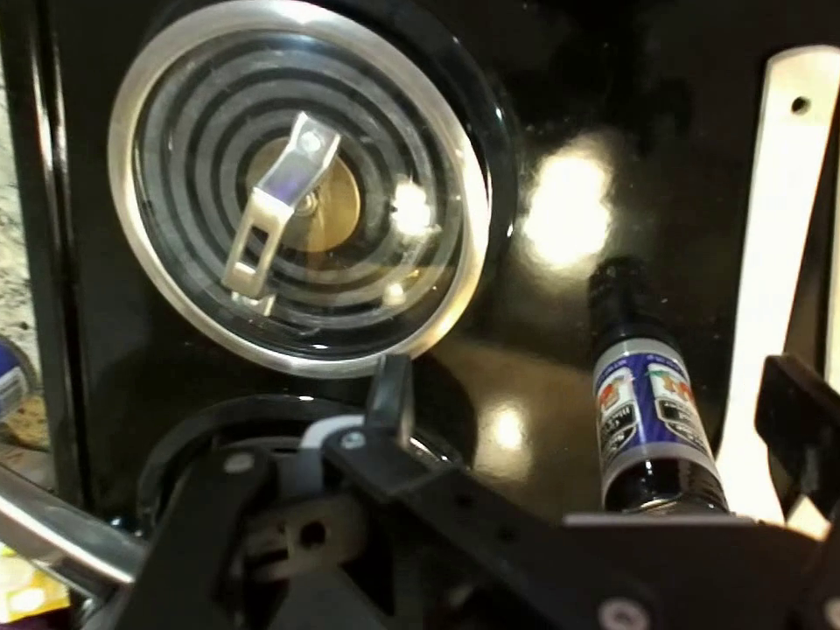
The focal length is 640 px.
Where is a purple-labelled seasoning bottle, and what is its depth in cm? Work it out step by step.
Location: (647, 403)
Opposite edges: (596, 408), (689, 379)
Size in the image = sqrt((689 - 596)^2 + (408 - 379)^2) = 97 px
Actual size ≈ 4.3 cm
Depth = focal length * actual size / size in the image = 640 * 4.3 / 97 = 28.4 cm
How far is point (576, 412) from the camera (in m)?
0.342
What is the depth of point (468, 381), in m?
0.341
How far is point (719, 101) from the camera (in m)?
0.261
